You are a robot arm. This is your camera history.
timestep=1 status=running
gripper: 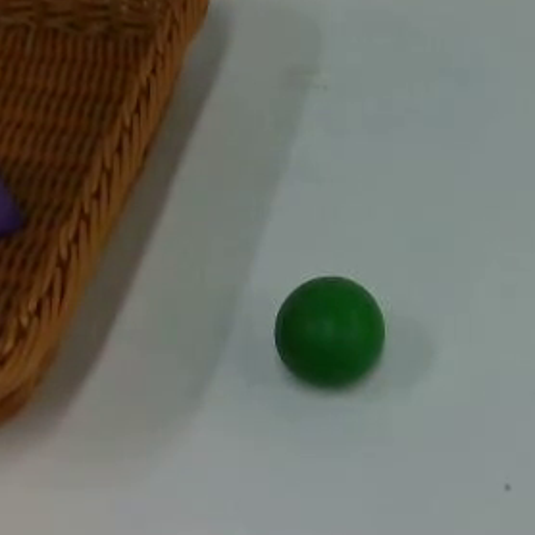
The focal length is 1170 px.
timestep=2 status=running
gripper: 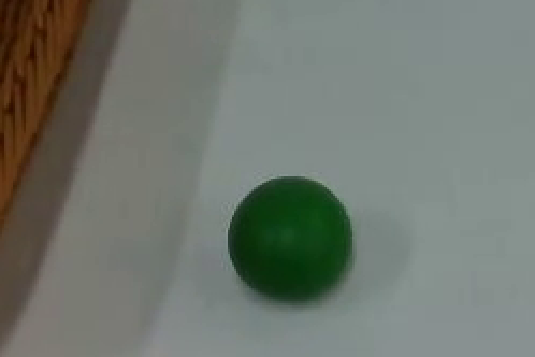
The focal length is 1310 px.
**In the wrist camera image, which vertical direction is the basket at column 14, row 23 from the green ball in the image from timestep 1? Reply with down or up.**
up

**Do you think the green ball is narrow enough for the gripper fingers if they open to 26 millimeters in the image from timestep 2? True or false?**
false

